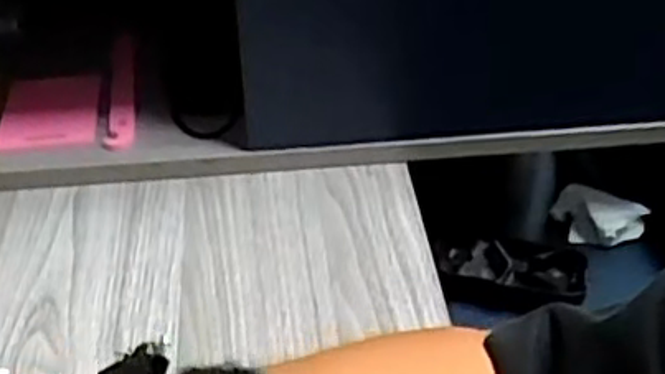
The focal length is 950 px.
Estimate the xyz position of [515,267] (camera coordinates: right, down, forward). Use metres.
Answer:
(0.133, 0.059, 0.694)

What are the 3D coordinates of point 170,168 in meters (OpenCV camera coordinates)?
(-0.109, -0.012, 0.639)

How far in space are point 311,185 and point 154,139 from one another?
114 millimetres

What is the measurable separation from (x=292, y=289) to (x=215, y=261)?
5.4 centimetres

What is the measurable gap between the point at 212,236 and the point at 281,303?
0.256ft

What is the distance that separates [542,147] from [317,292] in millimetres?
205

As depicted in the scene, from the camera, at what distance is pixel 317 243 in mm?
582

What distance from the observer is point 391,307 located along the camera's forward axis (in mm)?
538

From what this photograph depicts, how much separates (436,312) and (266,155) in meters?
0.172

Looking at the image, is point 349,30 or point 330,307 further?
point 349,30

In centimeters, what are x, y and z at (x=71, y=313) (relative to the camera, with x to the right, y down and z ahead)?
(-14.7, 7.2, 53.2)

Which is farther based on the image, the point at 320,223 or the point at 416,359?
the point at 320,223

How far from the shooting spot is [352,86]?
0.622 metres

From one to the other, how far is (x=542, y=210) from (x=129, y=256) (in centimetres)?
32.2

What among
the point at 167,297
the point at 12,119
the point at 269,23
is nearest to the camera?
the point at 167,297

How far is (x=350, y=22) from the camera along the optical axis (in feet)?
1.952

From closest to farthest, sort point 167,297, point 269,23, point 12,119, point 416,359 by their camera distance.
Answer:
point 416,359 → point 167,297 → point 269,23 → point 12,119

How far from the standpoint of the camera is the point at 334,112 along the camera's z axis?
2.066ft

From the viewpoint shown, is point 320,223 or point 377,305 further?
point 320,223

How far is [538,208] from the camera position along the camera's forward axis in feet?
2.379

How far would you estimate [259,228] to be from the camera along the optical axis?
0.596 meters

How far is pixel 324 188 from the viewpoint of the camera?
0.631 metres

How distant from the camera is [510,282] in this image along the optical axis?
69.4 centimetres
